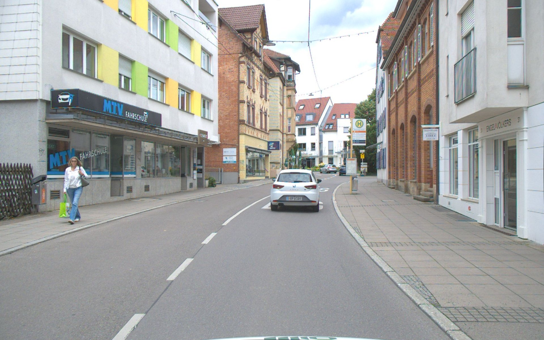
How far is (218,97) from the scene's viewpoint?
32767mm

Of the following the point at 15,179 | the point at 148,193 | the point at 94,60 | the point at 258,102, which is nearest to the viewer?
the point at 15,179

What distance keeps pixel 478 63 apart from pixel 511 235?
371cm

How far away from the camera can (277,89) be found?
5548 cm

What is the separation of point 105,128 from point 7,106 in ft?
10.7

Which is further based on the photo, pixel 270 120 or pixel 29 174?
pixel 270 120

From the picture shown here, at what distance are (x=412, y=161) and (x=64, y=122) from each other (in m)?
16.4

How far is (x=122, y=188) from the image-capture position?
19.9 m

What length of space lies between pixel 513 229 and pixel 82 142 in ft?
60.3

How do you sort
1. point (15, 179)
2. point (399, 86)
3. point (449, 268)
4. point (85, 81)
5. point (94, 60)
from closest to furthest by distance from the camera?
1. point (449, 268)
2. point (15, 179)
3. point (85, 81)
4. point (94, 60)
5. point (399, 86)

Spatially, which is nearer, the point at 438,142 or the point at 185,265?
the point at 185,265

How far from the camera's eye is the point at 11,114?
1477cm

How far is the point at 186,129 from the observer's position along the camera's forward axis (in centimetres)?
2664

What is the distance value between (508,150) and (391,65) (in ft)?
65.5

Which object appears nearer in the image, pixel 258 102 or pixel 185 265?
pixel 185 265

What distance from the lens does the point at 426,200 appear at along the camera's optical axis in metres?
18.2

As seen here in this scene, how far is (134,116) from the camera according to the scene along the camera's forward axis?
1843 centimetres

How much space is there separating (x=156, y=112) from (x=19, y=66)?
8.47 metres

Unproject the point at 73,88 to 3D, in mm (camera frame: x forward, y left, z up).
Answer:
(16171, 7163, 2638)

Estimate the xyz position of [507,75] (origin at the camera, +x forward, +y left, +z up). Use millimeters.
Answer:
(9622, -4847, 1838)

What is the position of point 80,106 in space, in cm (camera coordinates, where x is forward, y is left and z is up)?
(1489, 639, 189)

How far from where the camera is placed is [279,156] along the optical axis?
55558 millimetres

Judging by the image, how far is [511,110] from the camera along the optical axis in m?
10.1
